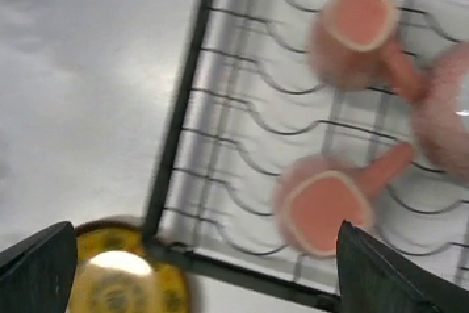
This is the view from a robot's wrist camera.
Toward which side of the frame must the rack tray at [254, 109] be moved to get to the patterned pink bowl at [467, 119]? Say left or right. right
So in this shot, is the rack tray at [254, 109] right or left of the salmon-pink mug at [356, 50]? left
Would the fingertips overshoot the patterned pink bowl at [467, 119] if the gripper advanced 10 centimeters? No.
in the picture, is the patterned pink bowl at [467, 119] down or up relative to the salmon-pink mug? down
